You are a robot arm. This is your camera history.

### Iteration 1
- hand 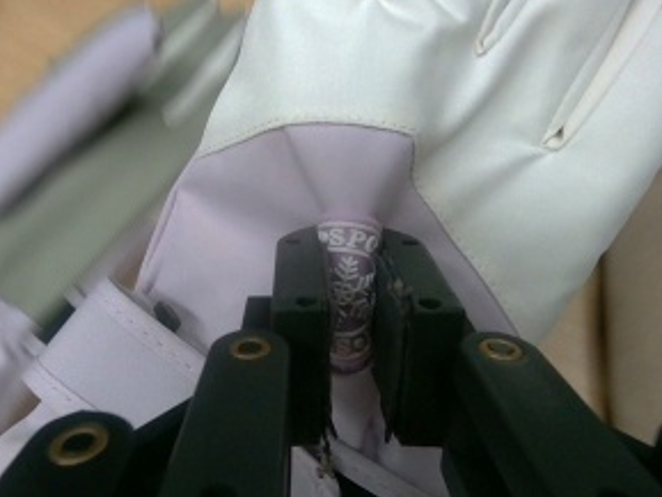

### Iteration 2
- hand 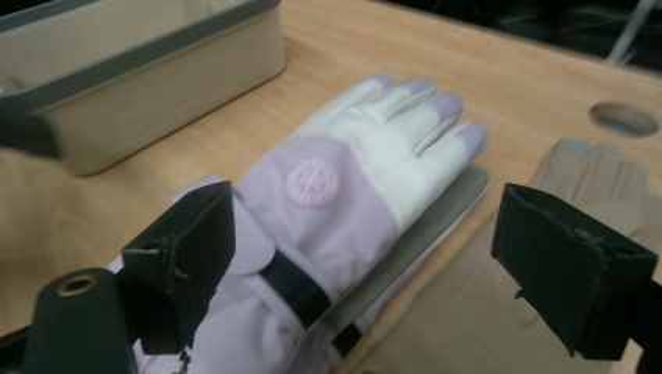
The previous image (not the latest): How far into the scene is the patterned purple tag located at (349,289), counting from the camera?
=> 9.6 centimeters.
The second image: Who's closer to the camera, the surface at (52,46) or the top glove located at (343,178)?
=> The top glove located at (343,178).
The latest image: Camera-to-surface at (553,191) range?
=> 24.1 centimeters.
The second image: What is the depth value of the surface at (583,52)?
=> 141.6 centimeters.
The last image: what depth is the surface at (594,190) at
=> 23.9 centimeters.
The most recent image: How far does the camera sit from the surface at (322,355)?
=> 17.3 centimeters.
